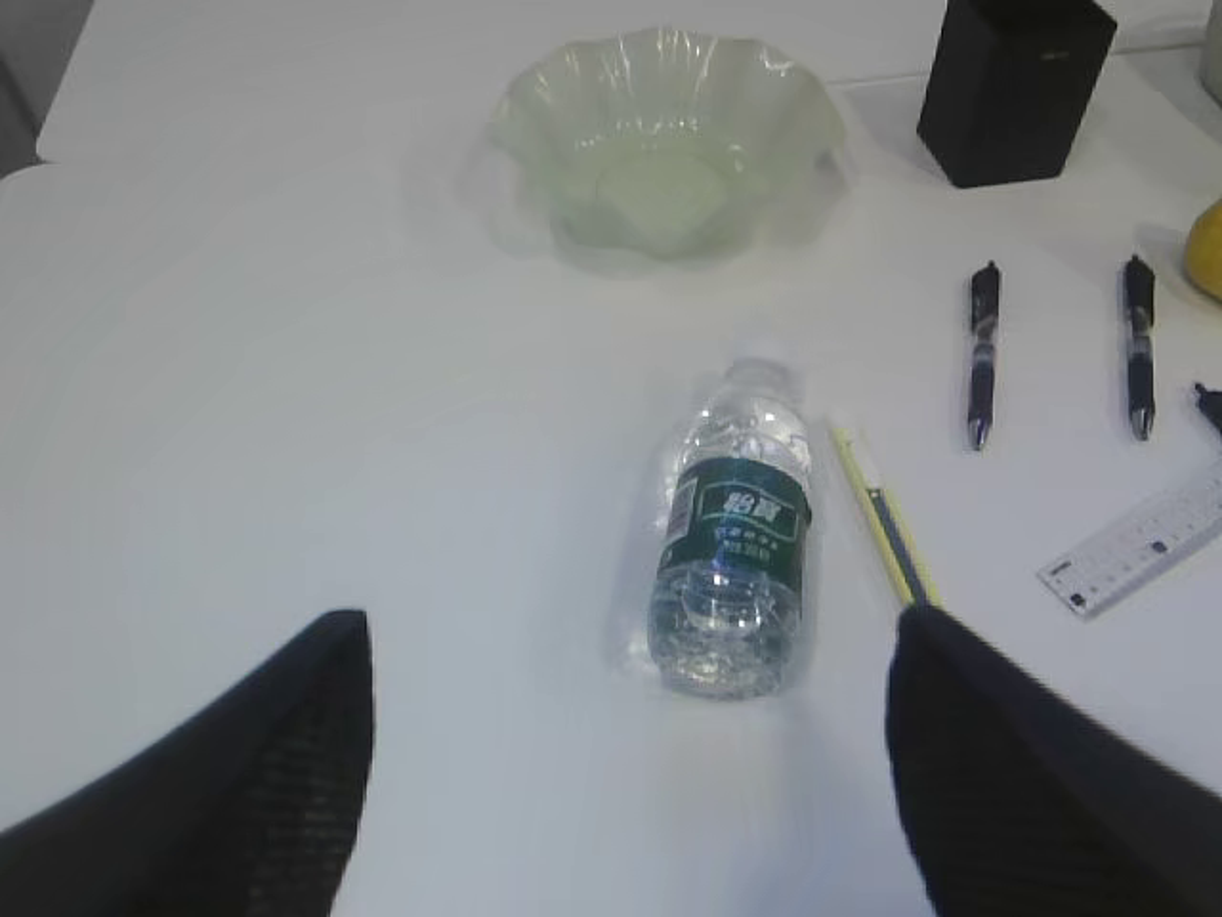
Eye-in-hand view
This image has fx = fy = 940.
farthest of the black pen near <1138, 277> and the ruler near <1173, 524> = the black pen
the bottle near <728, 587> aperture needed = 57 millimeters
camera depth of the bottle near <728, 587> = 366 millimeters
